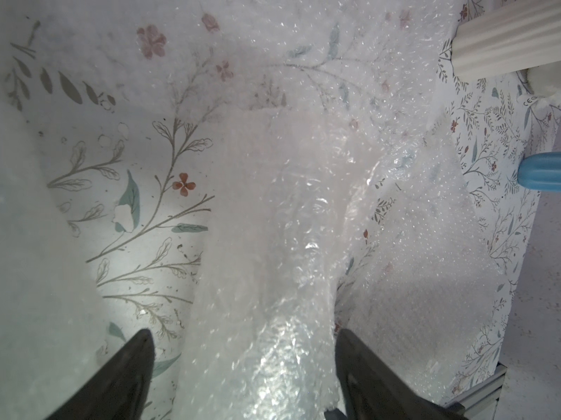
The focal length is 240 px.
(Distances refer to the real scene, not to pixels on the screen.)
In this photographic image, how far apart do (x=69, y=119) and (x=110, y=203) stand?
4.5 cm

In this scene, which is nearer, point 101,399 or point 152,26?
point 101,399

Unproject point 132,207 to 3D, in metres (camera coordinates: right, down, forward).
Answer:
(-0.089, -0.001, 0.130)

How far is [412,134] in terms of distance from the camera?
261 millimetres

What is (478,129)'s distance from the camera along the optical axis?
1.147ft

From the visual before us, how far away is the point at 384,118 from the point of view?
23.5 cm

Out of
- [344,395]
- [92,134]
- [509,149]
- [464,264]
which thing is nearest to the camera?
[344,395]

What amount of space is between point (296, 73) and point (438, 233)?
0.270 metres

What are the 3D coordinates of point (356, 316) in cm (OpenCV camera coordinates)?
(7.8, 10.6, 26.3)

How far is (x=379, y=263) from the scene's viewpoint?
10.56 inches

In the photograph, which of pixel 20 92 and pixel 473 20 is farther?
pixel 473 20

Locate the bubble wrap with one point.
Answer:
[274, 254]

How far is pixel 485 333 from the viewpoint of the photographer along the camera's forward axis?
51.1 centimetres

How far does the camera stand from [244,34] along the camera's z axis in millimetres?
151

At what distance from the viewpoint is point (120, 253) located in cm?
13.0

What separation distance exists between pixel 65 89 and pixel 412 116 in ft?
0.933

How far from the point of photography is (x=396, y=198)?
0.265m

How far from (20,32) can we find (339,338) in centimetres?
19.1
